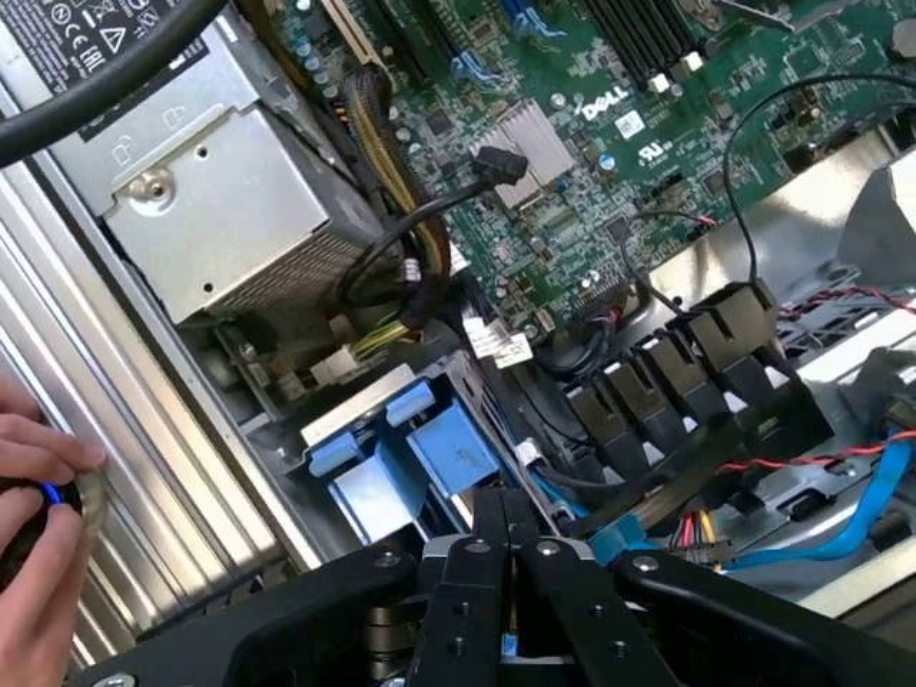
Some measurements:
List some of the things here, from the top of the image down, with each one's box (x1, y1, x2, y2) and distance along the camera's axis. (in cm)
1. green motherboard: [273, 0, 916, 335]; 32.3 cm
2. black memory slot: [585, 0, 651, 87]; 30.8 cm
3. black memory slot: [648, 0, 698, 56]; 30.3 cm
4. black memory slot: [607, 0, 666, 77]; 30.6 cm
5. black memory slot: [366, 0, 434, 87]; 30.7 cm
6. silver power supply: [0, 0, 382, 323]; 17.8 cm
7. black memory slot: [411, 0, 458, 64]; 30.5 cm
8. black memory slot: [637, 1, 683, 69]; 30.5 cm
9. black cable connector: [471, 146, 530, 187]; 26.1 cm
10. blue drive bracket: [385, 381, 435, 428]; 18.6 cm
11. blue drive bracket: [408, 402, 500, 498]; 19.2 cm
12. blue drive bracket: [309, 432, 362, 477]; 18.7 cm
13. blue drive bracket: [328, 441, 428, 545]; 19.4 cm
14. blue flat cable: [724, 442, 913, 570]; 19.2 cm

